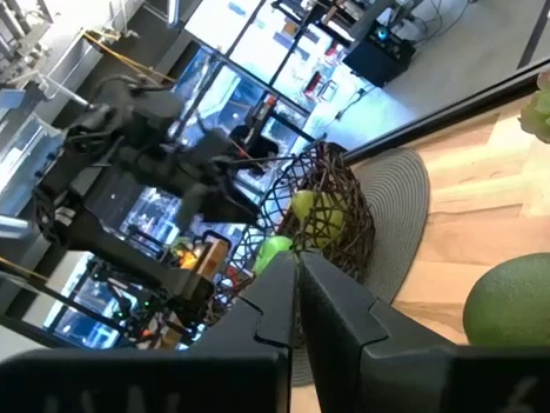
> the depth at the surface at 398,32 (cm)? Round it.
Approx. 380 centimetres
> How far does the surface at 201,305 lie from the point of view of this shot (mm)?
Approx. 730 millimetres
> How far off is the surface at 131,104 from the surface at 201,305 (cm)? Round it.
Approx. 42 centimetres
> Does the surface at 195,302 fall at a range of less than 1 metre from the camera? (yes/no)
Yes
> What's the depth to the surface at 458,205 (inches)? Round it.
Approx. 15 inches
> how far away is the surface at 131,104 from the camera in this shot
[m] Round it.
Approx. 0.44 metres
